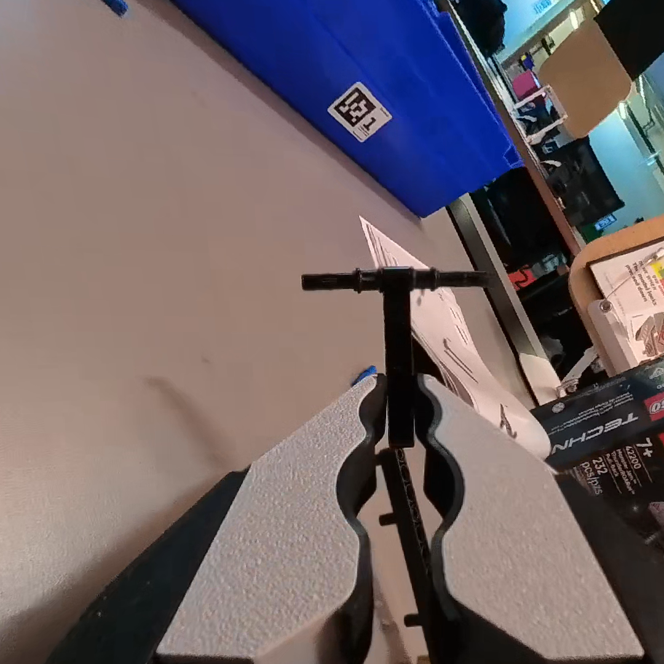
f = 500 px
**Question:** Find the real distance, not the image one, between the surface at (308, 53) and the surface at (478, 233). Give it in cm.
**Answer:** 41.8

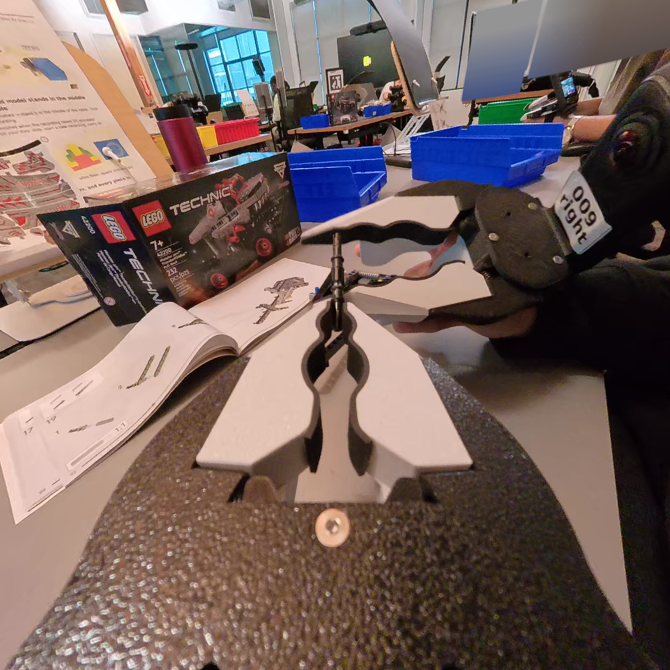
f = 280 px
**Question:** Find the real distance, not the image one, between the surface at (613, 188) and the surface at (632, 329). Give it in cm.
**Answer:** 13.1

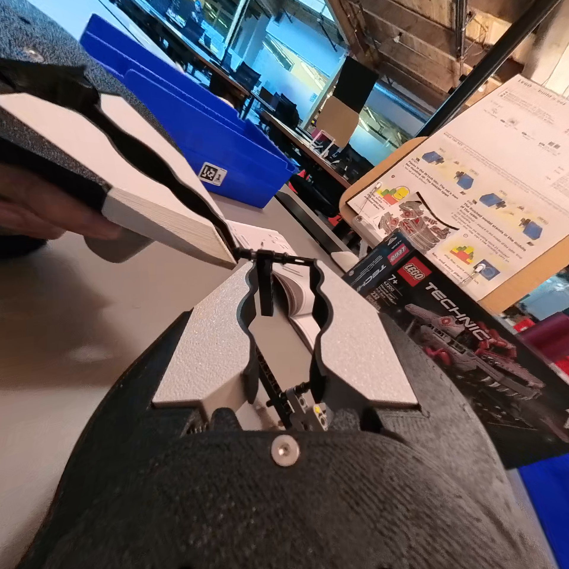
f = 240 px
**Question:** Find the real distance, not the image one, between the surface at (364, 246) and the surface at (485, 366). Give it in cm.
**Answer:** 31.5

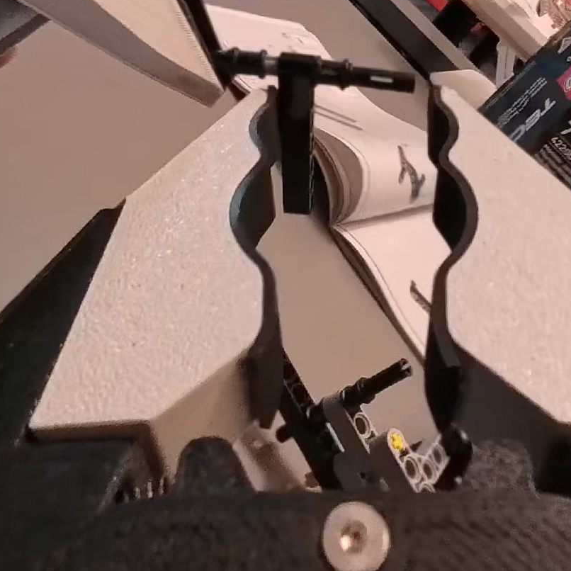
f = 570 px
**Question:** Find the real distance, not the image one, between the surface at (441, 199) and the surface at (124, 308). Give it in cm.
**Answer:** 5.8

